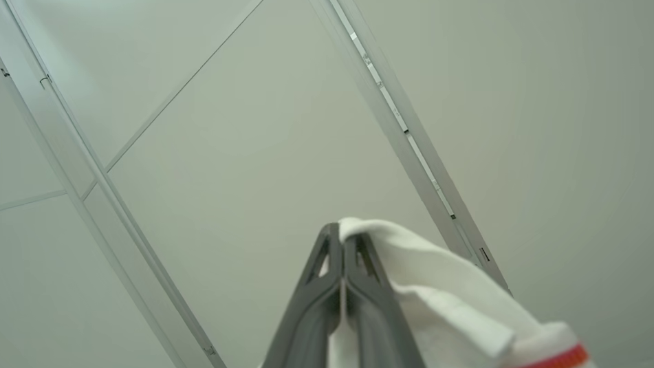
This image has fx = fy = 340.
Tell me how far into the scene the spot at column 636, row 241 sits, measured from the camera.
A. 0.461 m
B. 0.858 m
A.
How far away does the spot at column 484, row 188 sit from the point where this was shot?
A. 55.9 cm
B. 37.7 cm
A.
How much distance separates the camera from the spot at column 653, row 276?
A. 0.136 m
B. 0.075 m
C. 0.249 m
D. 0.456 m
D.
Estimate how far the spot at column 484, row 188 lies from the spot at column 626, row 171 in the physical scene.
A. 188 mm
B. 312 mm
A.
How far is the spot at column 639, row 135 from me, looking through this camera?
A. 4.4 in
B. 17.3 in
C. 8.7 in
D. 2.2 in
B.
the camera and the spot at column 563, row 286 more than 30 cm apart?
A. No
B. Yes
B.
